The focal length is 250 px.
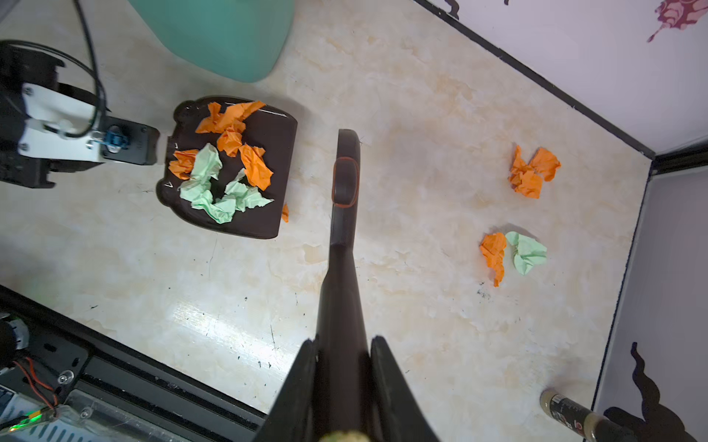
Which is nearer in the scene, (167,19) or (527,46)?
(167,19)

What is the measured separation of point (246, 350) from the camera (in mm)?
361

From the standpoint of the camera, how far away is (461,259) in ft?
1.411

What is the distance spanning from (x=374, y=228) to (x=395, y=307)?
124 mm

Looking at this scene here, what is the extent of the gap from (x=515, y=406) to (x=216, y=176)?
577 mm

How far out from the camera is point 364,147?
0.426 meters

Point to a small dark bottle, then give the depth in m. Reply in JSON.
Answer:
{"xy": [571, 413], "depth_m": 0.377}

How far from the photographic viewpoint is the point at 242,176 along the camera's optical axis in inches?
12.99

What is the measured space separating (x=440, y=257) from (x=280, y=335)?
0.284 meters

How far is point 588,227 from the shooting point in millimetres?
479

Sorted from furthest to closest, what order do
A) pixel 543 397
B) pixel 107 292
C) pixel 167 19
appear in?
pixel 543 397
pixel 107 292
pixel 167 19

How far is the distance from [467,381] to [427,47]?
55.7 cm

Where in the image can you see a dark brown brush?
(343,229)

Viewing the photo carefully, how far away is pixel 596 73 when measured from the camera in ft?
1.600

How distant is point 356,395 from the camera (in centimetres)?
6.5

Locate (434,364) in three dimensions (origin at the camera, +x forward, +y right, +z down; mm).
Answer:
(401, 148, 234)

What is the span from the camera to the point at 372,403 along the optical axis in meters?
0.068

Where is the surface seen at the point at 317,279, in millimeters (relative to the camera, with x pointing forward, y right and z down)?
(388, -41, 101)

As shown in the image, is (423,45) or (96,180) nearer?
(96,180)
